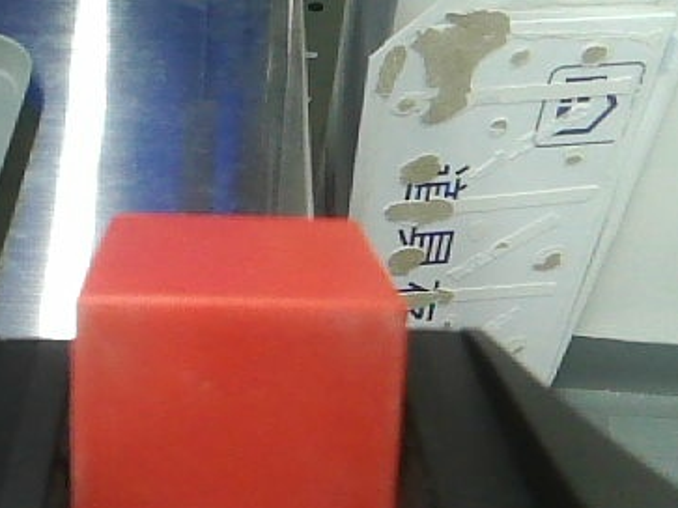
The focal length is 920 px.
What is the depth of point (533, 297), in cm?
108.5
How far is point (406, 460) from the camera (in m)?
0.095
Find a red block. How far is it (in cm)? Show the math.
Location: (241, 340)
Edges: (73, 405), (400, 414)
Apparent span = √((400 − 73)² + (414 − 405)²) = 327 px
Real span ≈ 3.2 cm
Distance from the camera = focal length × real span ÷ apparent span = 920 × 3.2 ÷ 327 = 9.0 cm
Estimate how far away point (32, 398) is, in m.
0.097
